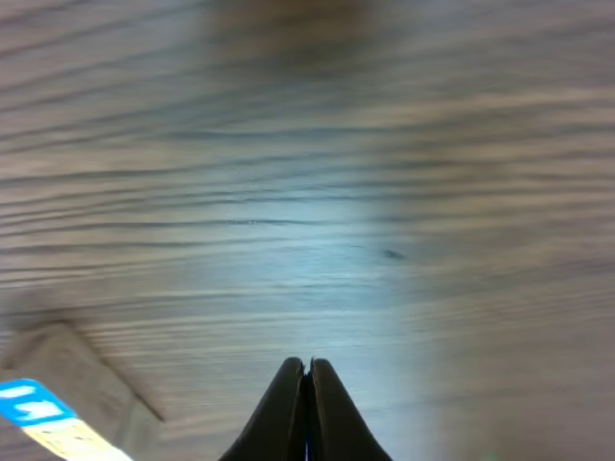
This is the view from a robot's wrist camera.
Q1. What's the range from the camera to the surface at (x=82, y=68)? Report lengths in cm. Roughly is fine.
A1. 12 cm

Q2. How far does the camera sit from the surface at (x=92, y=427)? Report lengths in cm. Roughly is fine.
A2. 19 cm

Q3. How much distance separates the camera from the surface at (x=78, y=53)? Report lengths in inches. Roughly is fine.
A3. 5 in

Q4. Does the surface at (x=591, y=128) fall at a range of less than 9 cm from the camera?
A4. no

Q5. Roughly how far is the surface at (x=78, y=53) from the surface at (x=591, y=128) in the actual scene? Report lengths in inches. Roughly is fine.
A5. 6 in

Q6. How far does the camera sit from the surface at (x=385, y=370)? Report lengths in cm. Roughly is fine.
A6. 21 cm

